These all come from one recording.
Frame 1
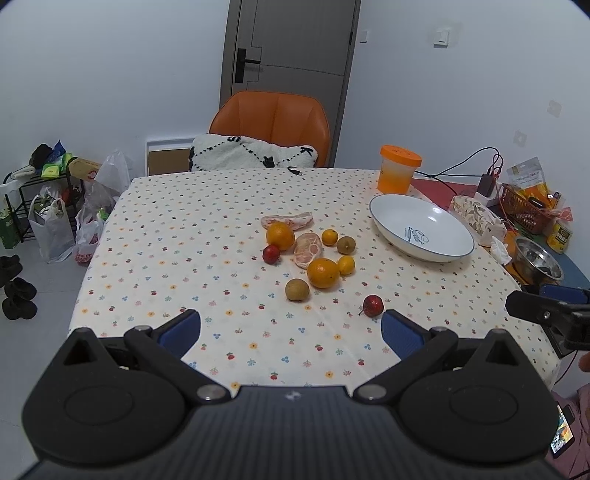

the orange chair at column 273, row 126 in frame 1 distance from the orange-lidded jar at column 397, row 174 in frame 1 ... 25.3 inches
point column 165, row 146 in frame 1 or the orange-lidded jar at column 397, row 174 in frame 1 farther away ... point column 165, row 146 in frame 1
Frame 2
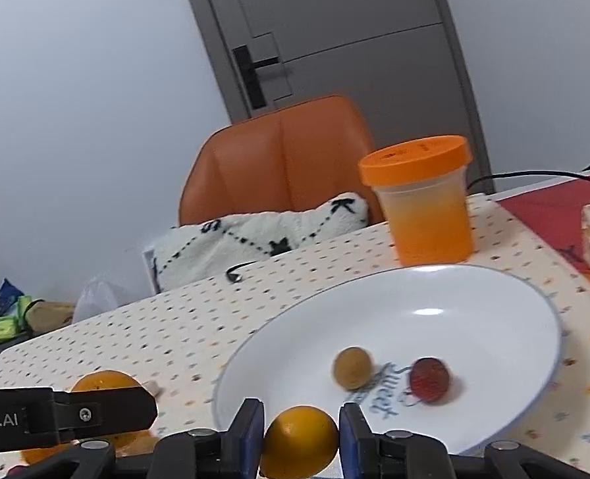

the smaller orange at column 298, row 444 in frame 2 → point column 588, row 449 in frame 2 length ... 6.6 inches
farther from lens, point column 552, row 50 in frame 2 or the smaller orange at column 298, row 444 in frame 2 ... point column 552, row 50 in frame 2
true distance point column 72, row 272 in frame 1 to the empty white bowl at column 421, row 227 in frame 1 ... 68.4 inches
